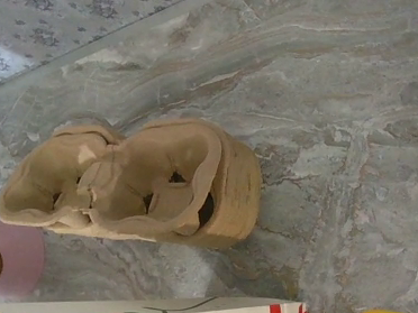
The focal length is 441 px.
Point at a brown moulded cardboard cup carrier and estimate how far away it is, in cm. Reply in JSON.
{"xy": [134, 180], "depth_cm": 38.2}
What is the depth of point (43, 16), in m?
0.619
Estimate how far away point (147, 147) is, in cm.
38.2
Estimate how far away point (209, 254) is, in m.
0.474
